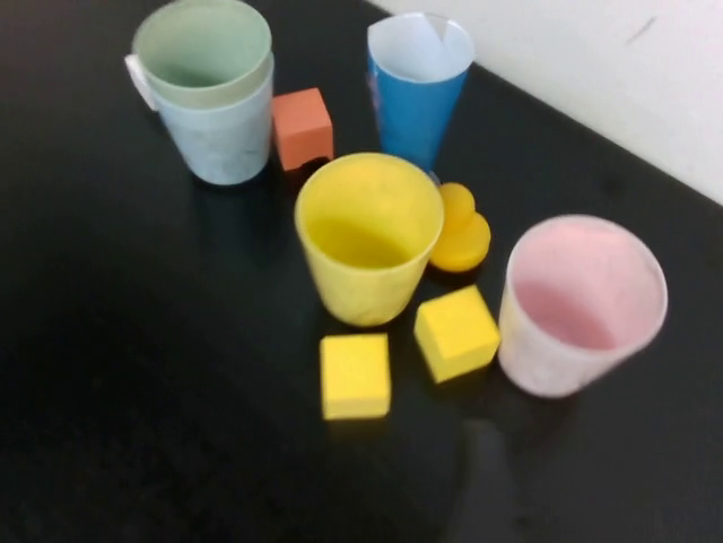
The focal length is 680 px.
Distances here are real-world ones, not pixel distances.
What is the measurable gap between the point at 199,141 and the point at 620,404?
315 mm

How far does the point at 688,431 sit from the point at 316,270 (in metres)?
0.244

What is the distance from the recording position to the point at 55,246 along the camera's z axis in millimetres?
476

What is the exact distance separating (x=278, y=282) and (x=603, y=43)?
29.1 cm

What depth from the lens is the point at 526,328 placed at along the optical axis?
1.155ft

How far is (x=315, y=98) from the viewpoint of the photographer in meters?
0.501

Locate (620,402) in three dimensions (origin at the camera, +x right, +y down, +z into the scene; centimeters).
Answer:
(16.5, 7.6, 42.3)

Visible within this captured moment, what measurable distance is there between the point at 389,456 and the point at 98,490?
166 mm

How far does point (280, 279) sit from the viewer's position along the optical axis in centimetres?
46.5

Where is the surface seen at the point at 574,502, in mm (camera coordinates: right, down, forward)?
(125, 126, 388)

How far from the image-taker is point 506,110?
1.803 feet

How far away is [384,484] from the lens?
0.392 m

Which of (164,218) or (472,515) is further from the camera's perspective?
(164,218)

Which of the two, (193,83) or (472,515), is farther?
(193,83)

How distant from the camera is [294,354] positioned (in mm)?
436

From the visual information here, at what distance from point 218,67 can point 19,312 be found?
21.0cm

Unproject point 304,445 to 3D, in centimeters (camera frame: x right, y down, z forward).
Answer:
(-2.8, 9.8, 40.5)

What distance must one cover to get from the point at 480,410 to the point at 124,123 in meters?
0.342

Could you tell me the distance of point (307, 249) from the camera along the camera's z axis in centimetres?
37.9

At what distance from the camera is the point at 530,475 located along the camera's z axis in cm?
39.6

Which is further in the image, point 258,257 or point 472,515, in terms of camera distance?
point 258,257
